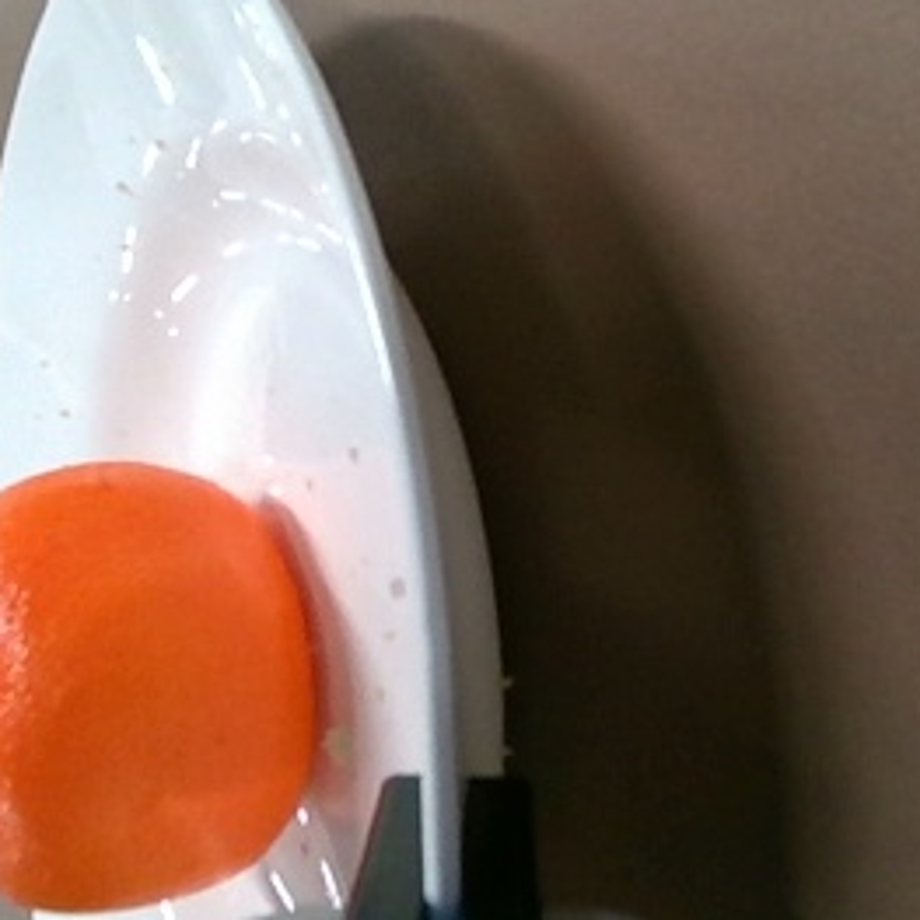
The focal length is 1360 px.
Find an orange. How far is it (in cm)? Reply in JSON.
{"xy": [110, 606], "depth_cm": 20.1}
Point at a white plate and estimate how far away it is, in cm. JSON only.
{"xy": [194, 309], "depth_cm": 26.3}
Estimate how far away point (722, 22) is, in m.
0.153
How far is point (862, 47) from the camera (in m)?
0.136
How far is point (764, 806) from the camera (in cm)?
15.0
